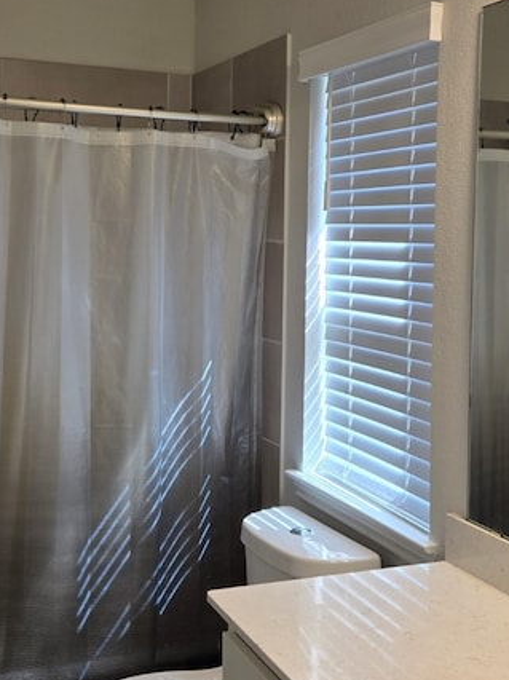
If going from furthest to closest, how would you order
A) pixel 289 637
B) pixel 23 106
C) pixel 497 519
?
1. pixel 23 106
2. pixel 497 519
3. pixel 289 637

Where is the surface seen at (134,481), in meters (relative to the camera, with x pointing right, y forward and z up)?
(-0.32, 2.39, -0.37)

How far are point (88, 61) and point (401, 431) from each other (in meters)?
1.49

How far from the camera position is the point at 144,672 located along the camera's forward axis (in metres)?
2.49

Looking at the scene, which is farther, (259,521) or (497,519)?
(259,521)

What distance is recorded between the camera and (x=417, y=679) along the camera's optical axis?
1.30m

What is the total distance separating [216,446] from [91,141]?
0.89 m

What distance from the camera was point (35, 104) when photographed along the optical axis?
2133 mm

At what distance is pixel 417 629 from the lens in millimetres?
1466

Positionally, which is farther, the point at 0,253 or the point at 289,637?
the point at 0,253

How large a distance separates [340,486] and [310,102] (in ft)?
3.17

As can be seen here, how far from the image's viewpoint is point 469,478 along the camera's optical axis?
1.73 meters

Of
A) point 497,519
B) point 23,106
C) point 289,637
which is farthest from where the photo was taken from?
point 23,106

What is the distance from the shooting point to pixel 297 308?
7.74 feet

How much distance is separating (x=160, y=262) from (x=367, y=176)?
23.8 inches

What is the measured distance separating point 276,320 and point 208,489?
0.50 metres

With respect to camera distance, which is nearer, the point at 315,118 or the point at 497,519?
the point at 497,519

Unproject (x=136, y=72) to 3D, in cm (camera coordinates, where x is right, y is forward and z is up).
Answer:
(-37, 275, 84)

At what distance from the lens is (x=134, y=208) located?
2.30 metres

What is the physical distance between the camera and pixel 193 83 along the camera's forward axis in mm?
2836

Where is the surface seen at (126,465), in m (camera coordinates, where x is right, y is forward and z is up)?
(-0.34, 2.38, -0.33)

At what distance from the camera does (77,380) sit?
7.52ft

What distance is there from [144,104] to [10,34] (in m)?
0.46
